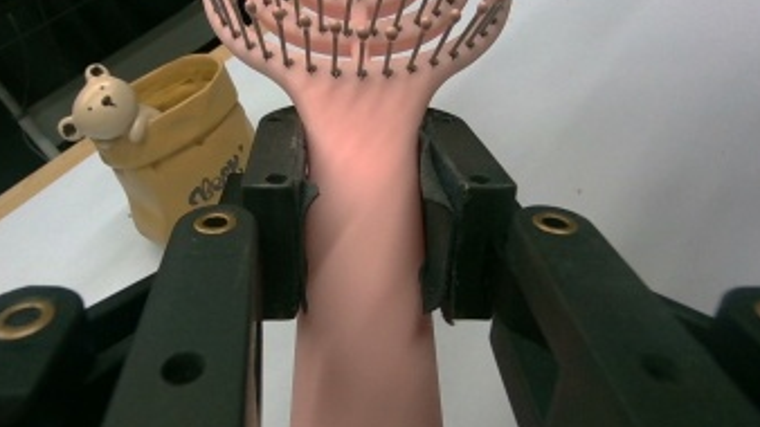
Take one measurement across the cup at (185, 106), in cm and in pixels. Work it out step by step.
Real size ≈ 7.2 cm
Opposite edges: (111, 168), (227, 72)
Size in the image = √((227 - 111)² + (168 - 72)²) = 151 px
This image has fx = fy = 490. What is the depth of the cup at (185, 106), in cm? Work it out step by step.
Distance from the camera = focal length · real size / size in the image = 490 · 7.2 / 151 = 23.4 cm
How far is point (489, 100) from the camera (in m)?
0.281
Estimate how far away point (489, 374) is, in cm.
16.4
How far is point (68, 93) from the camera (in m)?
1.585
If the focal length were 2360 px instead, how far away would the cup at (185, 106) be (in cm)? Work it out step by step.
Distance from the camera = focal length · real size / size in the image = 2360 · 7.2 / 151 = 112.5 cm
